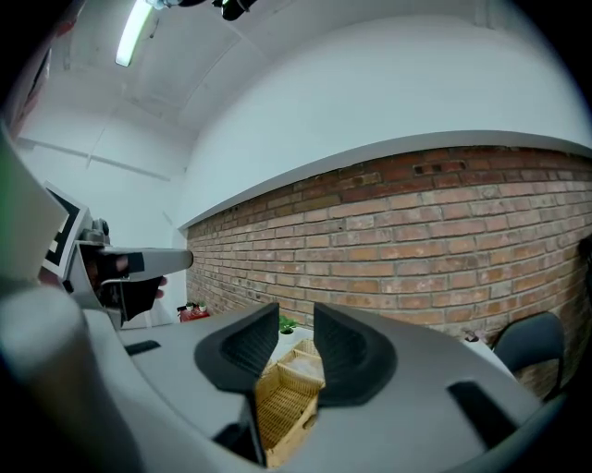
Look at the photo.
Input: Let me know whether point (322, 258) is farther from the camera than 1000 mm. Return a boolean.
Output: False
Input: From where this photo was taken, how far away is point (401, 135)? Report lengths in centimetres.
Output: Approximately 31.0 cm.
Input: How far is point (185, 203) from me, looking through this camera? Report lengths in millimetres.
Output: Approximately 1368 mm.
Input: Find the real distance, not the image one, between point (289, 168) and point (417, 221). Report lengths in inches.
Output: Approximately 19.9 in.
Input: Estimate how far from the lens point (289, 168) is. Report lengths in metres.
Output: Approximately 0.530 m.
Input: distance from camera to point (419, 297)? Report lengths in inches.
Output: Approximately 13.3 in.
